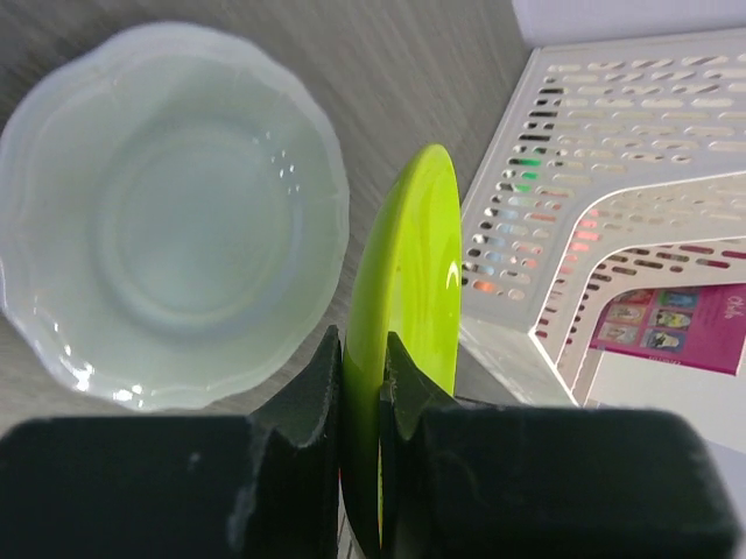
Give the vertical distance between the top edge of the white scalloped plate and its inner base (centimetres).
Around 1.8 cm.

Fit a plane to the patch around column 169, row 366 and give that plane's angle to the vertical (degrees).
Around 68 deg.

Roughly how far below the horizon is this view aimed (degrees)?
Around 38 deg.

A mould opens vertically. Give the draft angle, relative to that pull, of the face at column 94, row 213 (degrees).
Around 65 deg.

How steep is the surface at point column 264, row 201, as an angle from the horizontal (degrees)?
Around 1 deg.

